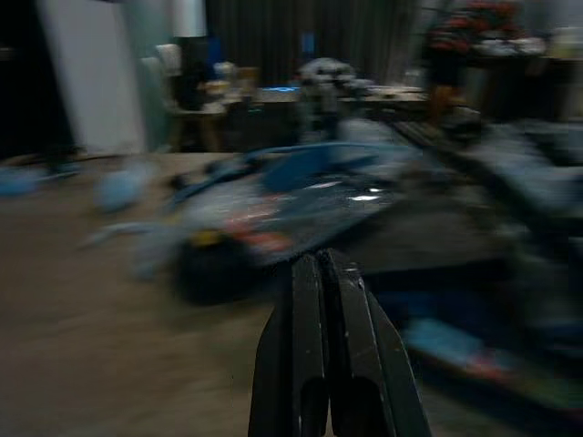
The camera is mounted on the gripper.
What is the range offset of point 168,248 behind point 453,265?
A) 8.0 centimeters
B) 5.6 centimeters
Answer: A
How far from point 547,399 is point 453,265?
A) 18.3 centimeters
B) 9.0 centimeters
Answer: B
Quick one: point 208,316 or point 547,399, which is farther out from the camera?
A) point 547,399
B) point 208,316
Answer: B
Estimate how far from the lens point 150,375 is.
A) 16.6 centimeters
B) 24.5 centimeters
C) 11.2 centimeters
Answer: B
